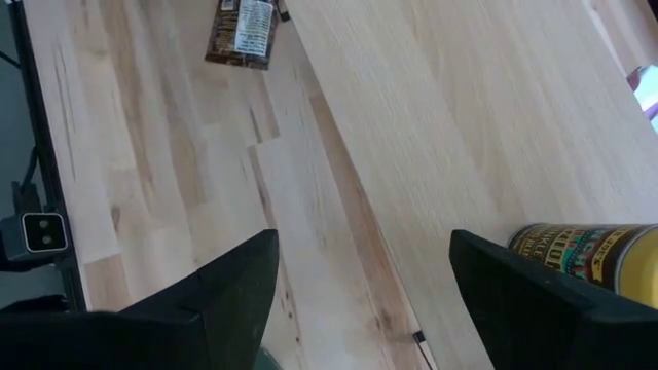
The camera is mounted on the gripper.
<question>The yellow jar at (581, 256) is the target. How far do I shift sideways and vertically to align?</question>
<answer>9.9 centimeters right, 2.4 centimeters down</answer>
<question>How far should the end effector advance along its axis to be level with the yellow jar at (581, 256)?</question>
<answer>3.0 centimeters</answer>
